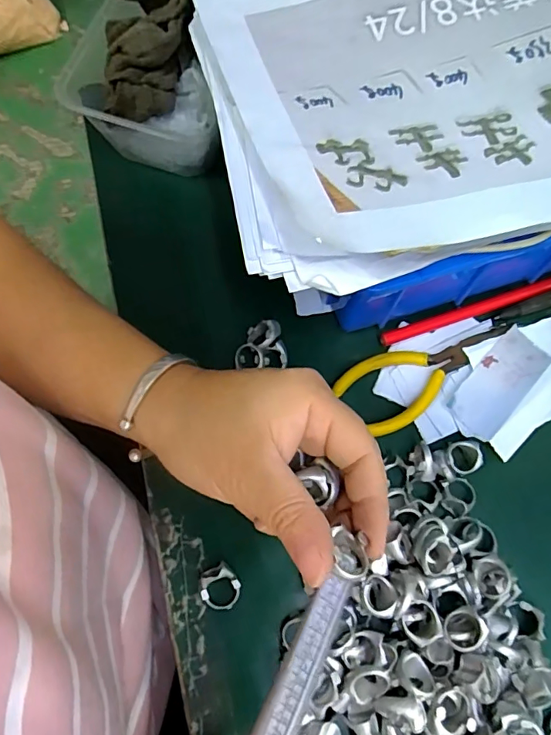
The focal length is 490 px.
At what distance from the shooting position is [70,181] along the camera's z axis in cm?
125.7

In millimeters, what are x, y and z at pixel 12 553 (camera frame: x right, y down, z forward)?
(-94, 67, 174)

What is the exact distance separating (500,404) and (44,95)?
5.213 ft

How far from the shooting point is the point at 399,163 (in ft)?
0.769

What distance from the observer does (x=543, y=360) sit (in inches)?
12.22

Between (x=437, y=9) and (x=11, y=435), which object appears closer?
(x=11, y=435)

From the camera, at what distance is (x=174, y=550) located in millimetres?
281

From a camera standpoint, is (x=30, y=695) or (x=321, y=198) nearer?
(x=30, y=695)

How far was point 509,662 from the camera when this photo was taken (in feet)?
0.814

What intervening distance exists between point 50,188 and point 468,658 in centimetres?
136.4

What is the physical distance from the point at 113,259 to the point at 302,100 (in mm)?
167

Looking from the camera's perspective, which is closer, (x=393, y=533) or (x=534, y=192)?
(x=534, y=192)

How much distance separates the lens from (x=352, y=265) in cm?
23.1

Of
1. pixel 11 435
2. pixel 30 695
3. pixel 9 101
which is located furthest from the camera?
pixel 9 101

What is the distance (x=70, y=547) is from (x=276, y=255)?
160 millimetres

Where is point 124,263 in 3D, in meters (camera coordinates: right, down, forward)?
(-0.105, -0.072, 0.339)

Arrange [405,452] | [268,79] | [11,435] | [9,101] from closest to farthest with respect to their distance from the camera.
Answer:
[11,435] → [268,79] → [405,452] → [9,101]

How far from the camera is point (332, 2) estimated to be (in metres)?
0.269

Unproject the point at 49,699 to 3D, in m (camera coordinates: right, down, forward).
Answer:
(-0.081, 0.118, 0.173)

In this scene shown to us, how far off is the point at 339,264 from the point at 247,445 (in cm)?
9.7

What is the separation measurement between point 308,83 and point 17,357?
198 mm

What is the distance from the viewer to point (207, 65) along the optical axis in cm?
27.8

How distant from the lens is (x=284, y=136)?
23.2cm
